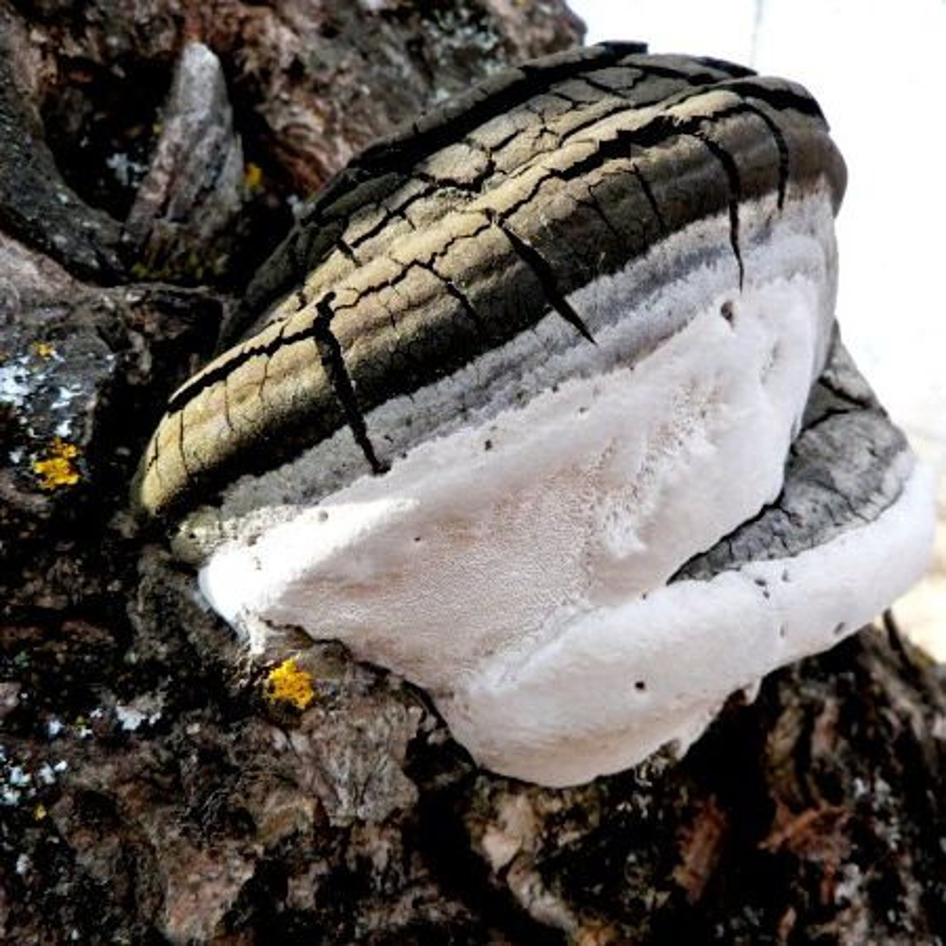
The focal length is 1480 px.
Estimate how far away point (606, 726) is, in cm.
26.8
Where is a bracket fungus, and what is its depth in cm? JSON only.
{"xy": [558, 417], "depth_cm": 24.4}
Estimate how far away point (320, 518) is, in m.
0.251
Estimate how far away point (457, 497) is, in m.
0.244
